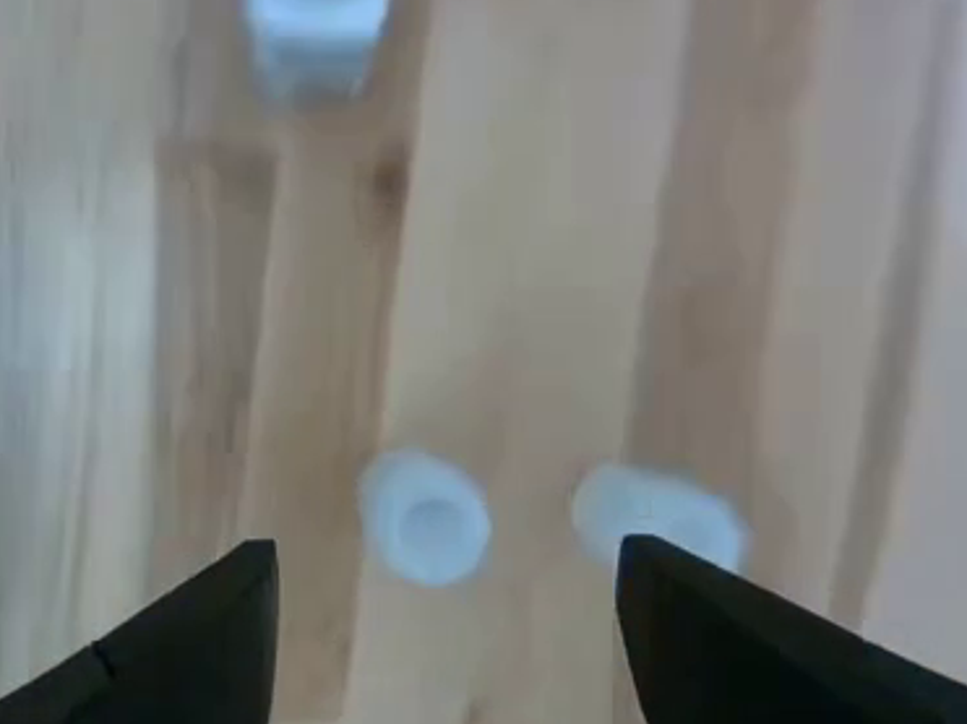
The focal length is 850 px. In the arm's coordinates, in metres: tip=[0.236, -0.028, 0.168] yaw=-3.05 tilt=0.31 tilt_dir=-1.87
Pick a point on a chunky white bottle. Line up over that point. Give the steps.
Chunky white bottle: pixel (301, 32)
Where the gripper would land: (340, 455)
Offset right in the picture: about -0.014 m
Offset up in the picture: about 0.114 m
Picture right, in the arm's axes = (cos(yaw), sin(yaw)) = (cos(-3.05), sin(-3.05)) = (-0.996, -0.091)
Picture up, in the arm's axes = (-sin(yaw), cos(yaw)) = (0.091, -0.996)
Move = offset right * picture right + offset up * picture up = -0.014 * (-0.996, -0.091) + 0.114 * (0.091, -0.996) = (0.024, -0.112) m
Goal = tip + move = (0.236, -0.028) + (0.024, -0.112) = (0.260, -0.140) m
Length of the move = sqrt(0.024^2 + (-0.112)^2) = 0.115 m
Lined up before moving (within 0.02 m)? 0.115 >= 0.02, so no
